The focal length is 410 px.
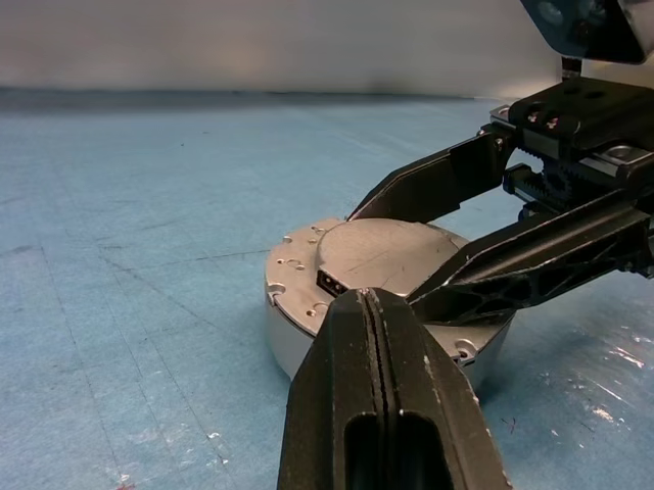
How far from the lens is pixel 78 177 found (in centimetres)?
28.5

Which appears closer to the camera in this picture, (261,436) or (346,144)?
(261,436)

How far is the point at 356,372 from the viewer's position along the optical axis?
0.067m

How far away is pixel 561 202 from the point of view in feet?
0.480

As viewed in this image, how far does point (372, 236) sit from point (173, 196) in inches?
6.97

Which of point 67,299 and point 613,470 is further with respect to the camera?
point 67,299

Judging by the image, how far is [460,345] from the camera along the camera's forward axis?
0.117 meters

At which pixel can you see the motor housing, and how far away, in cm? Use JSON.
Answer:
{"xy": [296, 331], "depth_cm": 12.8}

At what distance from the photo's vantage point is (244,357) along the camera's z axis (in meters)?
0.164

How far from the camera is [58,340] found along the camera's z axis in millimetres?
158

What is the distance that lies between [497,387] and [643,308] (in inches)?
5.39

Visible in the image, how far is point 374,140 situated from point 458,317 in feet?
1.238

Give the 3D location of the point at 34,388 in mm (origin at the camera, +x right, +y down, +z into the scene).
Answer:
(-102, 48, 139)

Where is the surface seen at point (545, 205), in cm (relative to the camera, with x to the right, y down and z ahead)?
(8.5, -1.8, 15.4)

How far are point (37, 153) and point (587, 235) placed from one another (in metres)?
0.371

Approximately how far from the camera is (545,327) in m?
0.210

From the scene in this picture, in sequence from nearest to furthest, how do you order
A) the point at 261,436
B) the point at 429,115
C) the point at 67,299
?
the point at 261,436 < the point at 67,299 < the point at 429,115

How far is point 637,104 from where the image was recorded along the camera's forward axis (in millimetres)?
124
